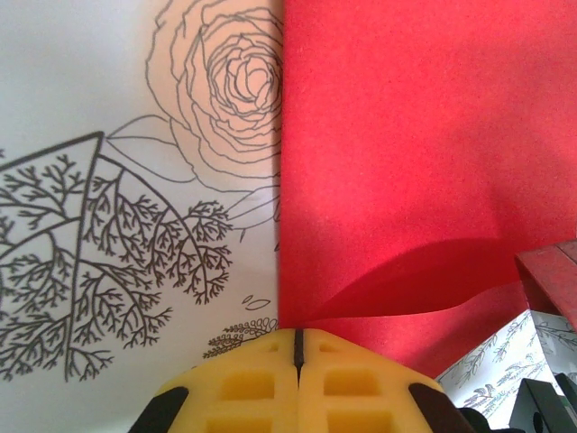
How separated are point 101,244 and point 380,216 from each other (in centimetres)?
7.1

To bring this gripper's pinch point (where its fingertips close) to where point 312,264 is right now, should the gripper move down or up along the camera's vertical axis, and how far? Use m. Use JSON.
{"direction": "up", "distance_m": 0.022}

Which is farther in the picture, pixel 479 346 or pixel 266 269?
pixel 479 346

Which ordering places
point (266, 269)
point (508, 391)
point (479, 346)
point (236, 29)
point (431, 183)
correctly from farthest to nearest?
point (508, 391) > point (479, 346) > point (431, 183) > point (266, 269) > point (236, 29)

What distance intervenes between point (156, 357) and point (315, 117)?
0.062 metres

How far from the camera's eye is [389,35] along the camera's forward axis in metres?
0.080

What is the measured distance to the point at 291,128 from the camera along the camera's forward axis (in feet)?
0.239

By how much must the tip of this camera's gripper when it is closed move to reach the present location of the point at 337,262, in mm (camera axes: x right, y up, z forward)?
(11, 22, 3)

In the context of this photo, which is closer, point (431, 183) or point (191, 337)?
point (191, 337)

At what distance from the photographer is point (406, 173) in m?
0.101

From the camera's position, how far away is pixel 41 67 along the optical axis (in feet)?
0.162

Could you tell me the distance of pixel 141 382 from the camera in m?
0.076

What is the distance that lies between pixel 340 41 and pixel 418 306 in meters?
0.091

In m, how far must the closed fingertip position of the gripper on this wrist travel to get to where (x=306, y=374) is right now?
0.028

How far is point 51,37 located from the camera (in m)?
0.049

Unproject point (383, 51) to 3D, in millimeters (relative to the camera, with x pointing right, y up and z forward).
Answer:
(21, 38, 80)

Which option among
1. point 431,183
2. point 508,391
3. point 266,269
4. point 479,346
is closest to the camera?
point 266,269

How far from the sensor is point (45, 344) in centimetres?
6.3

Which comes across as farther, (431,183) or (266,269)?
(431,183)

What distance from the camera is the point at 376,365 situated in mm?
69

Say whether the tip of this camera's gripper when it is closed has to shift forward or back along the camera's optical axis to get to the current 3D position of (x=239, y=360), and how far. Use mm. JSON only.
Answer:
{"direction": "back", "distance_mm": 21}

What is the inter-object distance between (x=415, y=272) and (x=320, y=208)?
0.169 ft

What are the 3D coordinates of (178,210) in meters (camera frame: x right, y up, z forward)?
(-0.022, 0.001, 0.066)

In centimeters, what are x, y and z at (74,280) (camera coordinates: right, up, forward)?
(-3.8, -1.1, 6.2)

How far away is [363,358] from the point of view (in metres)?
0.072

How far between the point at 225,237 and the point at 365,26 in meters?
0.054
